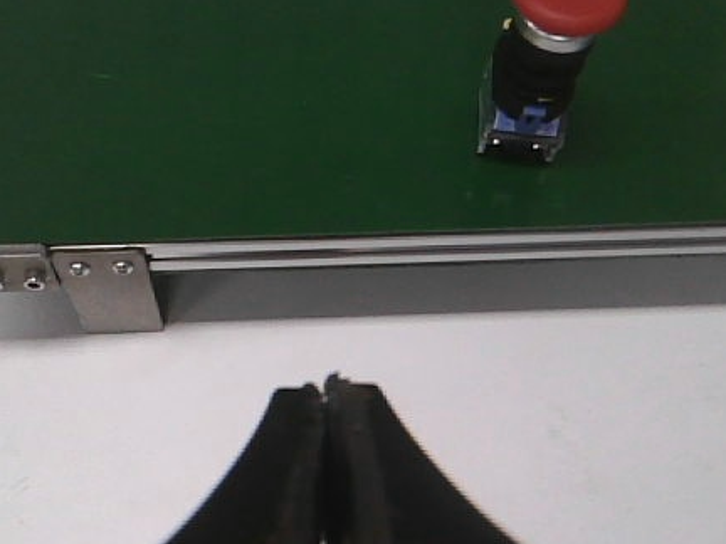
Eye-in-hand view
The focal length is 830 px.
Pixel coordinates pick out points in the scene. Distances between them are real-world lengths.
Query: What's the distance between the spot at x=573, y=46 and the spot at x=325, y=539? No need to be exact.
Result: 234 millimeters.
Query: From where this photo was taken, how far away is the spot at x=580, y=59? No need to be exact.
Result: 300 millimeters.
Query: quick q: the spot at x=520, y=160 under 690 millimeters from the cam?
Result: Yes.
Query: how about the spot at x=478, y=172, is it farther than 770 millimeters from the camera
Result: No.
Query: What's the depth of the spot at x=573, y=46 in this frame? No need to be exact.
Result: 291 millimeters.
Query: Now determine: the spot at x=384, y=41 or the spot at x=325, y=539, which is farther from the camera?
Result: The spot at x=384, y=41.
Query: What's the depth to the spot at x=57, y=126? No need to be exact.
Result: 324 millimeters.
